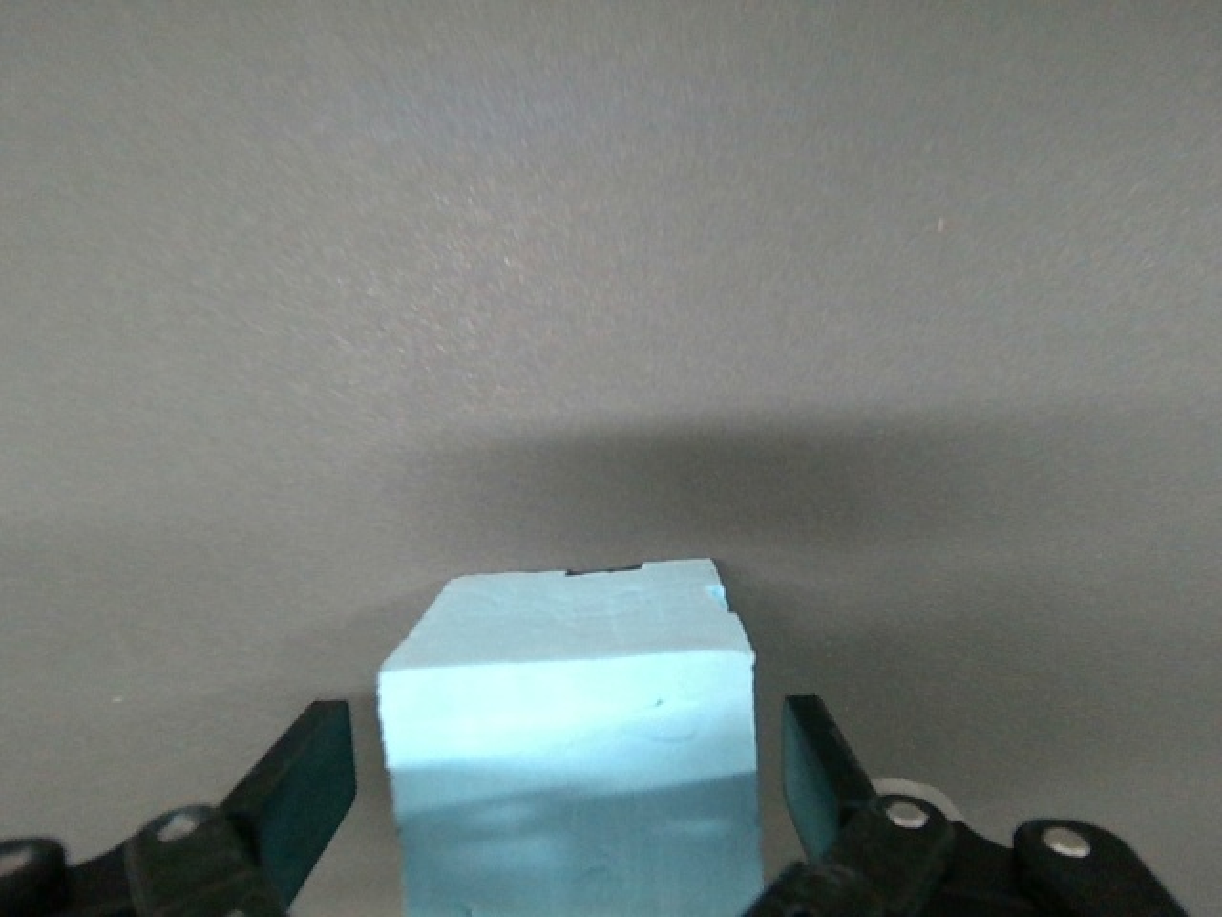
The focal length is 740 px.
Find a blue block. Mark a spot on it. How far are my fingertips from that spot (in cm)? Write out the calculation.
Where the fingertips would meet: at (570, 746), depth ≈ 16.4 cm
Blue block: at (566, 715), depth ≈ 11.6 cm
Ahead = object depth − fingertip depth = 11.6 − 16.4 = -4.8 cm
Right of the fingertips ≈ 0.2 cm
Down from the fingertips ≈ -2.3 cm
Distance = √(ahead² + right² + down²) = √((-4.8)² + 0.2² + (-2.3)²) = 5.3 cm
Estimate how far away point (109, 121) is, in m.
0.157
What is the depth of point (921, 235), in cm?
16.0
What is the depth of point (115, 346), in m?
0.162
